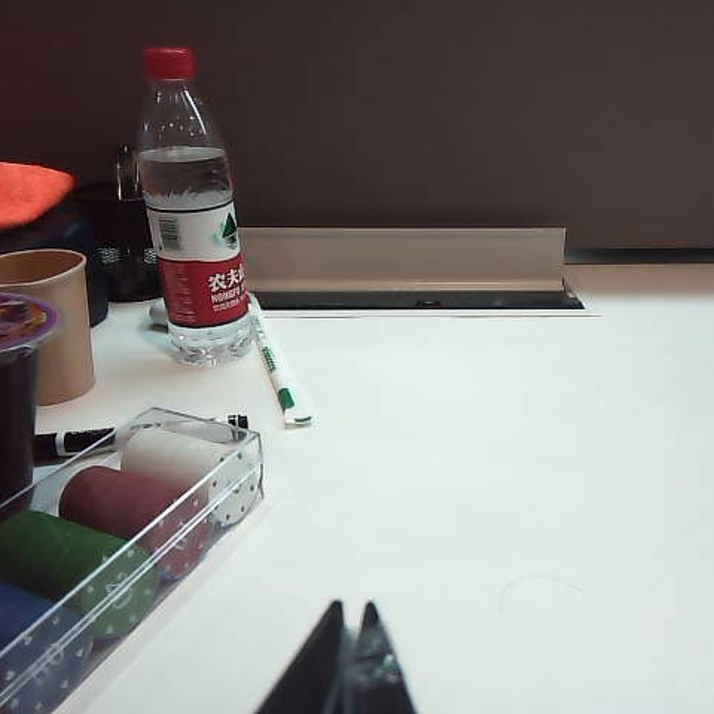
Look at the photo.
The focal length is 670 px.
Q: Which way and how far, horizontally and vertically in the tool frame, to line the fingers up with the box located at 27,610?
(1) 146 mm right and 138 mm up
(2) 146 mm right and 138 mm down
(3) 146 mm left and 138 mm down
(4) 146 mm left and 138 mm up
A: (3)
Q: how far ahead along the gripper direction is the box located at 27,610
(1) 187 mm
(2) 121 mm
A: (2)
